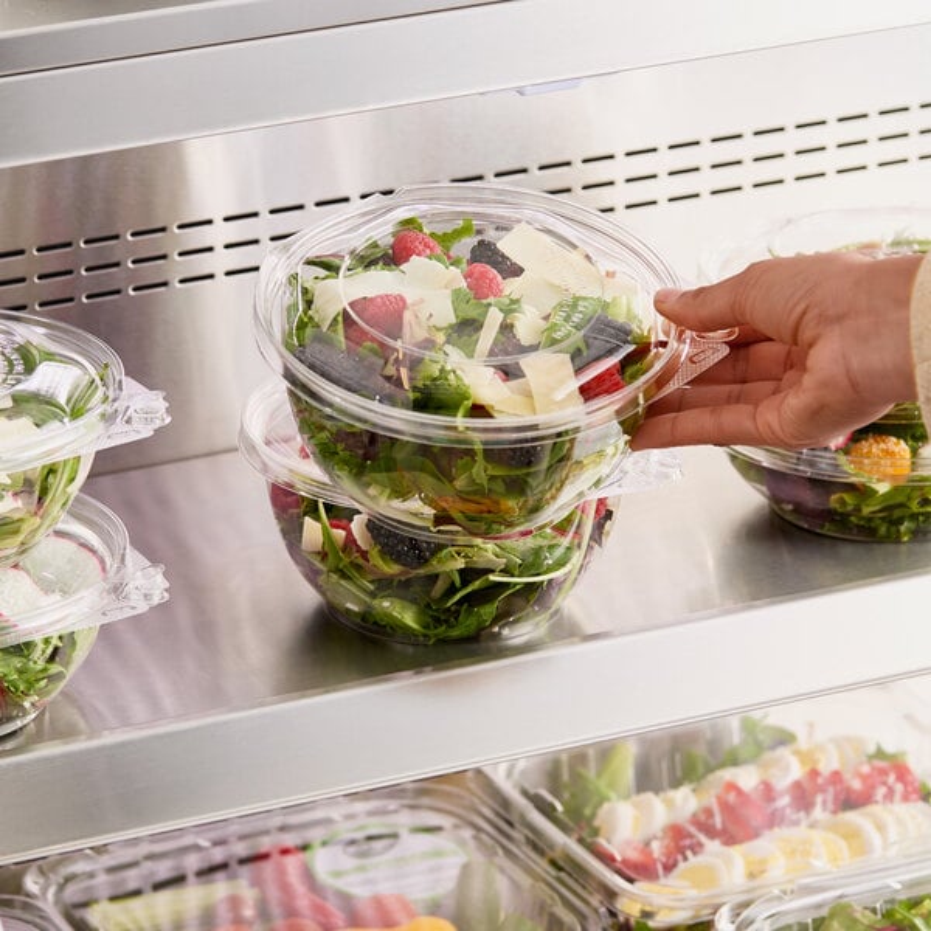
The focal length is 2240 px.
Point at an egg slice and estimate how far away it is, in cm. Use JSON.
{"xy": [809, 849], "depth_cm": 100.7}
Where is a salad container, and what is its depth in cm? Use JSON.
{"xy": [321, 872], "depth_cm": 95.2}
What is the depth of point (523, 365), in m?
0.670
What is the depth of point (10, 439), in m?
0.688
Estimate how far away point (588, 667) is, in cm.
73.6
